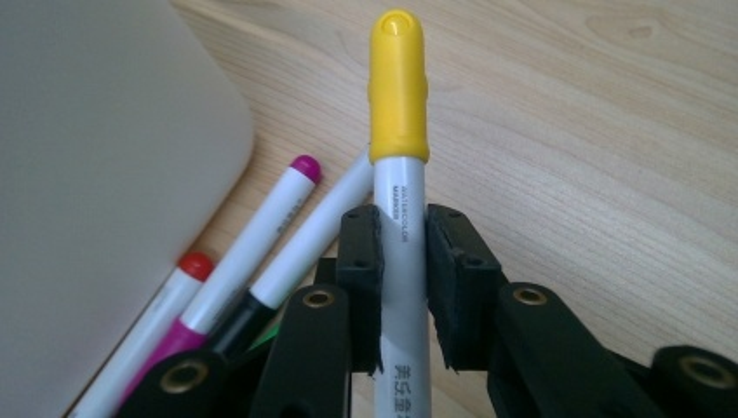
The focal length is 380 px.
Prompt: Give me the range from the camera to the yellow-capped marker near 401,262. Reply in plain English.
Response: From the lens, the yellow-capped marker near 401,262 is about 9.2 centimetres away.

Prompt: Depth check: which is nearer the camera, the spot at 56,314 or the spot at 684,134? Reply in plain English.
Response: Of the spot at 56,314 and the spot at 684,134, the shallower in depth is the spot at 56,314.

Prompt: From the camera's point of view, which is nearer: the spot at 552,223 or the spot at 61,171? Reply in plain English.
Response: In this photo, of the spot at 552,223 and the spot at 61,171, the one closer to the camera is the spot at 61,171.

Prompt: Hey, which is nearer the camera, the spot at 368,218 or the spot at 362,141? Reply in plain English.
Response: Between the spot at 368,218 and the spot at 362,141, the one that comes first in depth is the spot at 368,218.

